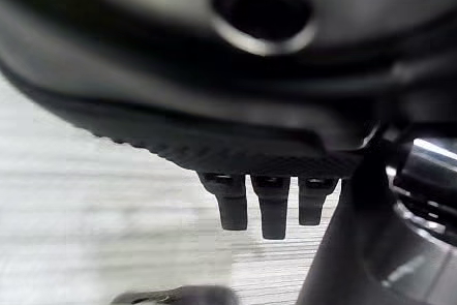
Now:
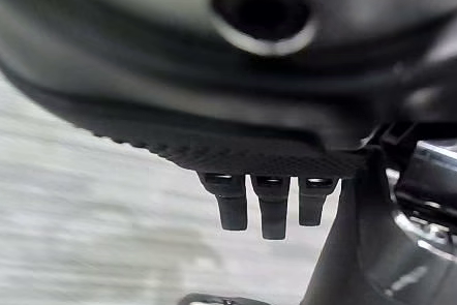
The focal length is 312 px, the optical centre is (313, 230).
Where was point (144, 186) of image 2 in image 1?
[74, 201]
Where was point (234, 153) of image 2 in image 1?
on the gripper
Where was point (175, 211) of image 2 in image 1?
[117, 224]
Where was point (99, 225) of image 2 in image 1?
[30, 255]
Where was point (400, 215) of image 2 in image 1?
moved
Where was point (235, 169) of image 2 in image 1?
on the gripper
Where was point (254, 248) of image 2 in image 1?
[222, 253]
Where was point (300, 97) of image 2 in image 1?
on the gripper
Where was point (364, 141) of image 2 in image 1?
on the gripper
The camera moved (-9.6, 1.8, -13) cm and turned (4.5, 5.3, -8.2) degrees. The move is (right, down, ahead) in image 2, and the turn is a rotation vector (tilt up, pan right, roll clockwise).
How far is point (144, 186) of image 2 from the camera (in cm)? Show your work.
Same point in image 1: (74, 201)
Lens distortion: small
Corrected for the turn = (74, 201) rotated by (-4.5, -5.3, 8.2) degrees = (33, 186)
Shift in x = 33 - 144 = -111 px
Pixels from centre = 33 - 313 = -280 px
Depth = (focal length * move right - pixels from centre * move ahead) / shift = (312 * (-9.6) - (-280) * (-13)) / (-111) = (-2995.2 - 3640) / (-111) = -6635.2 / (-111) = 59.8 cm
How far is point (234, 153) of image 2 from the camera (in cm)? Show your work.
Same point in image 1: it moves with the camera, so can't triangulate
Estimated depth: about 7.2 cm
